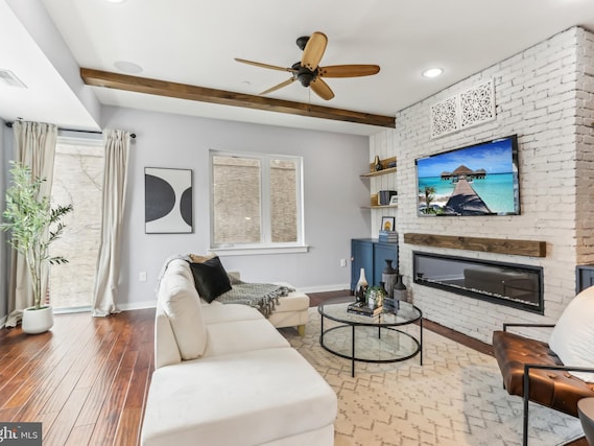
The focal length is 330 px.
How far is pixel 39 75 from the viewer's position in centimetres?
271

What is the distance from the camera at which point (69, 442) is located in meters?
1.80

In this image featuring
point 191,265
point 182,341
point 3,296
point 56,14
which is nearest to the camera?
point 182,341

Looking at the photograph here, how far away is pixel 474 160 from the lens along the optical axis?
3.33 meters

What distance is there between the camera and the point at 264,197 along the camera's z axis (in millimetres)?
5129

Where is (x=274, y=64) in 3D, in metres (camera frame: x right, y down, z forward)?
(-0.22, -1.57, 3.25)

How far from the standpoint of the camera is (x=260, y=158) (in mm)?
5126

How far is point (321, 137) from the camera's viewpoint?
545 centimetres

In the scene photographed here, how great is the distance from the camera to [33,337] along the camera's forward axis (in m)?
3.37

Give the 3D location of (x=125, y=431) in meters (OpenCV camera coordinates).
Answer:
(-0.97, 1.18, 1.88)

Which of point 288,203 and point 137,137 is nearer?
point 137,137

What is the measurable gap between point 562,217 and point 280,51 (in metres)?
2.80

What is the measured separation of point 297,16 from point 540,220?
2.63 meters

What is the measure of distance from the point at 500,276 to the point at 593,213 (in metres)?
0.90

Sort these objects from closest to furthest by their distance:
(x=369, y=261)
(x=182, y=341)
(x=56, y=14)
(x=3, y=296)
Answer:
(x=182, y=341)
(x=56, y=14)
(x=3, y=296)
(x=369, y=261)

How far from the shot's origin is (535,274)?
111 inches

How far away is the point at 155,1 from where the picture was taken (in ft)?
7.68

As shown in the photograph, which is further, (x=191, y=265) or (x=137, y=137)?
(x=137, y=137)

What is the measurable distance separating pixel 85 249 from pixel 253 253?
221 centimetres

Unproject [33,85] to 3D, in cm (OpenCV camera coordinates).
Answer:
(-228, -120, 290)

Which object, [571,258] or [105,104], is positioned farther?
[105,104]

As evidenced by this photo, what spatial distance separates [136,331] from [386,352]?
2.61 m

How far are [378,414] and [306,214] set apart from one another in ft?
11.8
